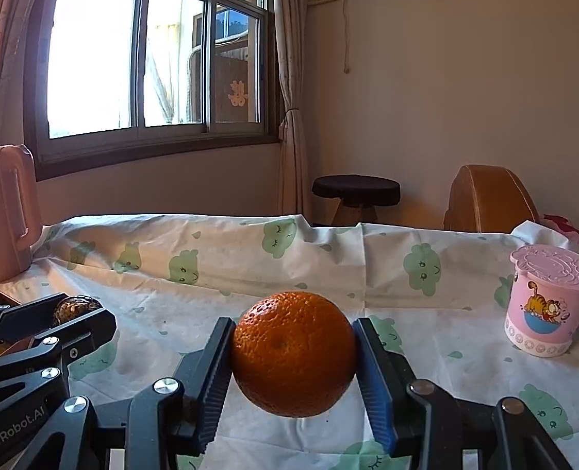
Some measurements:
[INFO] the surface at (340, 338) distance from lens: 99 mm
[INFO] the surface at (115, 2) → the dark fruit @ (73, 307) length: 1682 mm
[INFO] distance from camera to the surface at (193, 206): 1720 mm
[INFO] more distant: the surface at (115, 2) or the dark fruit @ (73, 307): the surface at (115, 2)
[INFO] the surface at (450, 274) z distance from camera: 322 mm
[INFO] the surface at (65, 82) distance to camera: 999 mm
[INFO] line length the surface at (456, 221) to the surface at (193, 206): 1437 mm
